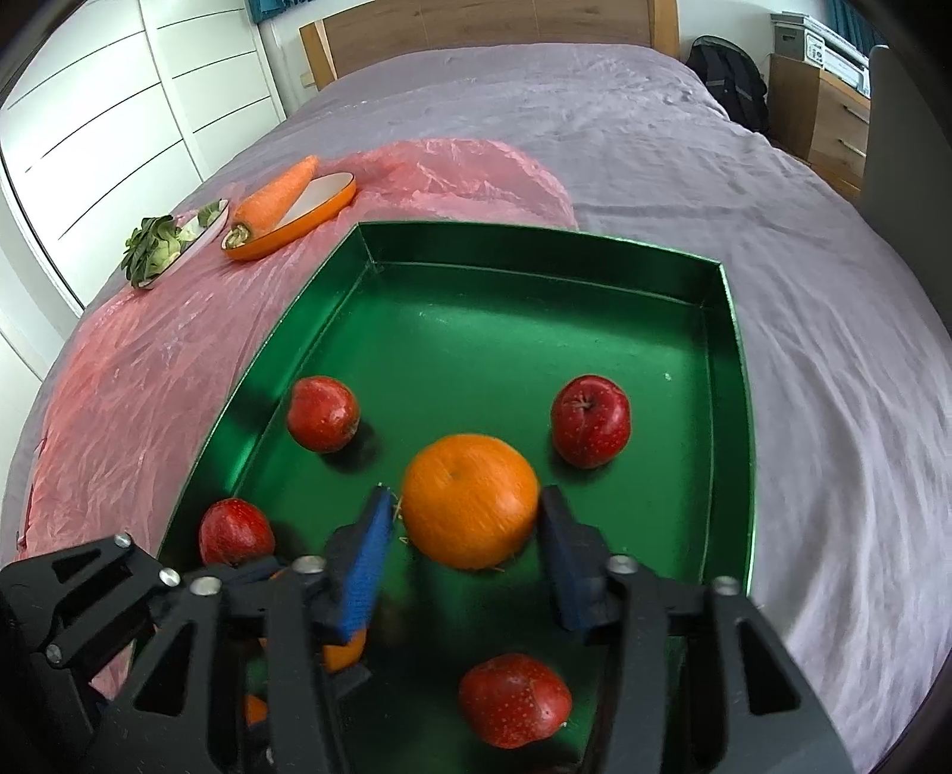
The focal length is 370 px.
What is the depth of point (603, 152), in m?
0.329
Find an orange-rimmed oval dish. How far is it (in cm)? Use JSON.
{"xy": [342, 194], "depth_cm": 31.1}
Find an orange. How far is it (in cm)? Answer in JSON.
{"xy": [470, 490], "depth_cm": 10.2}
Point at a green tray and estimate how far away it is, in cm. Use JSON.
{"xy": [451, 326], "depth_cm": 18.9}
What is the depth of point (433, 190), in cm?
27.7
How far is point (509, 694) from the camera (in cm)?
7.5
